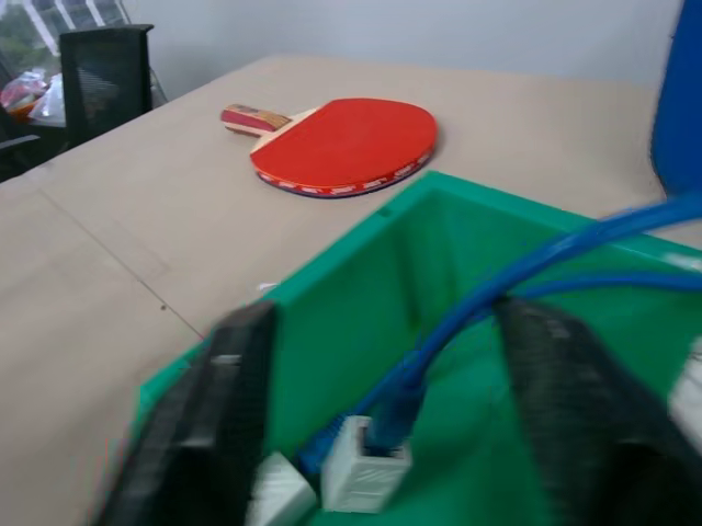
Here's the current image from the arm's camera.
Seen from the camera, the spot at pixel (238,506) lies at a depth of 0.067 meters.
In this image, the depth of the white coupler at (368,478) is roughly 0.133 meters.
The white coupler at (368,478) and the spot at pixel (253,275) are 0.171 meters apart.
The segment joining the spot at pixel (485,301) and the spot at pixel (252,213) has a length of 0.273 meters.
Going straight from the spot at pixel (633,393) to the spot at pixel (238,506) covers 0.063 meters.
